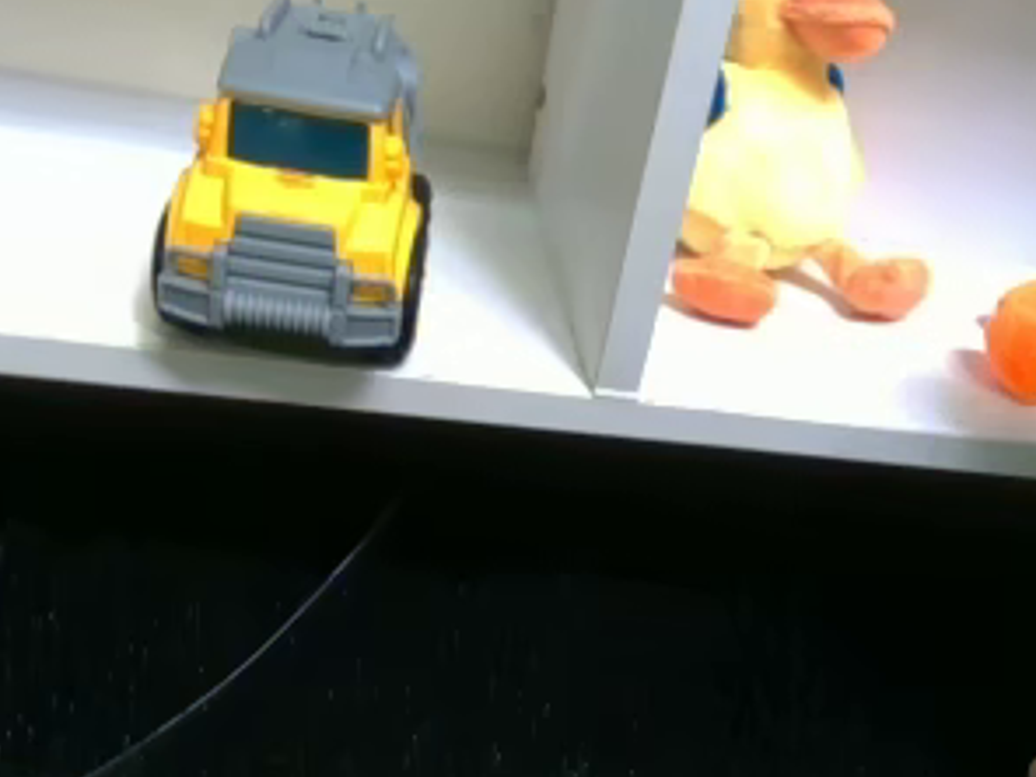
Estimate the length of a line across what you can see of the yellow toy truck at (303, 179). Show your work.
True size ≈ 8.4 cm
Edge pixels: (275, 349), (332, 7)
Apparent size = √((332 - 275)² + (349 - 7)²) = 347 px
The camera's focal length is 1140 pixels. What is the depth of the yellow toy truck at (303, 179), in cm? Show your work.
Distance from the camera = focal length × true size / apparent size = 1140 × 8.4 / 347 = 27.6 cm
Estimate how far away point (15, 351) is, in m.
0.27
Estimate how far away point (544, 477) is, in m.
0.43
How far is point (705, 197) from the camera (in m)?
0.36
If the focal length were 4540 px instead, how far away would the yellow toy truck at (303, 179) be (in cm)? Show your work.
Distance from the camera = focal length × true size / apparent size = 4540 × 8.4 / 347 = 109.9 cm
